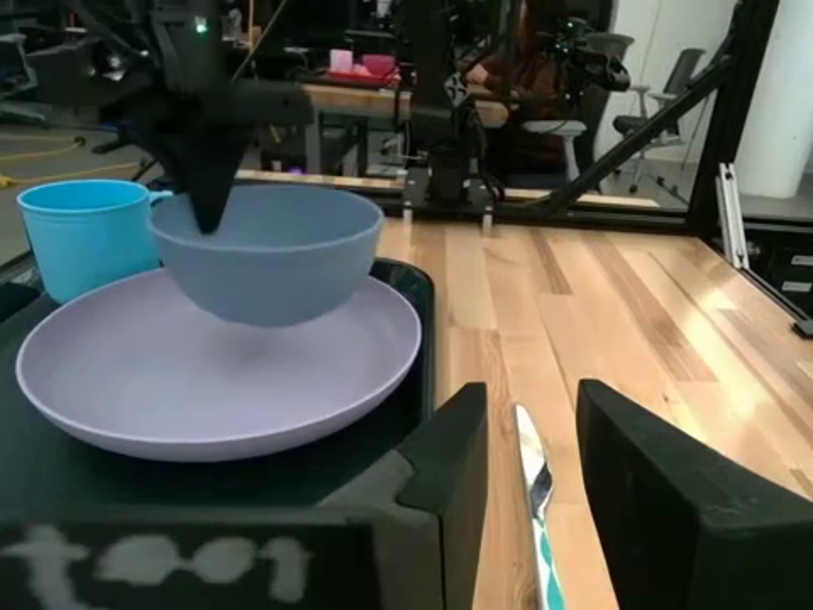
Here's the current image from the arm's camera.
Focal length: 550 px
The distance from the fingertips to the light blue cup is 439 millimeters.
